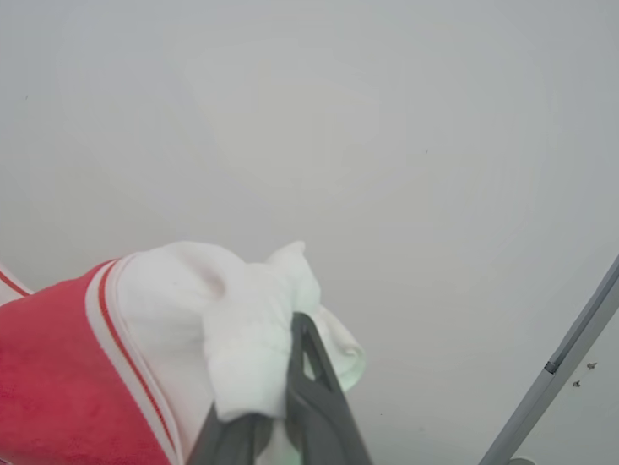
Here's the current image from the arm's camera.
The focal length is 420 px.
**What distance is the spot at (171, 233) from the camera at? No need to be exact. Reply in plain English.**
The depth is 597 mm.

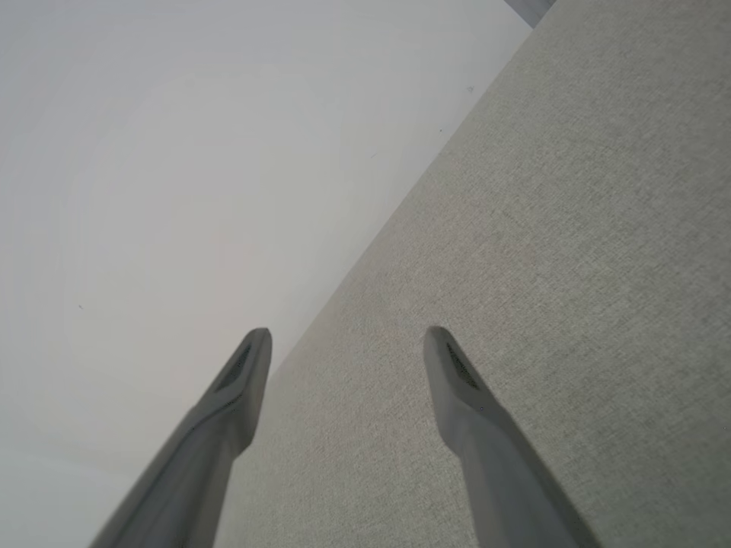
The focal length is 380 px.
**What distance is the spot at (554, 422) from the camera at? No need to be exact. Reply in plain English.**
The depth is 172 mm.

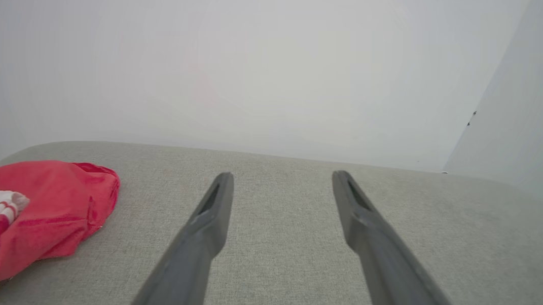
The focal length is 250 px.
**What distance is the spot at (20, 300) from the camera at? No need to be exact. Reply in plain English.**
The depth is 204 mm.

